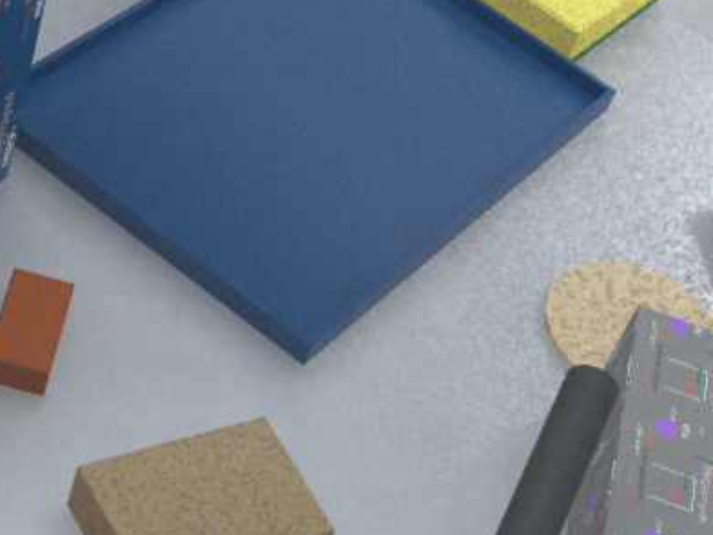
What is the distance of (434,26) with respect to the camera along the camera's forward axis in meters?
1.136

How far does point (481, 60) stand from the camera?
1.126m

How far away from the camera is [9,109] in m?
0.925

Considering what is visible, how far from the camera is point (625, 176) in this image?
1.095 m
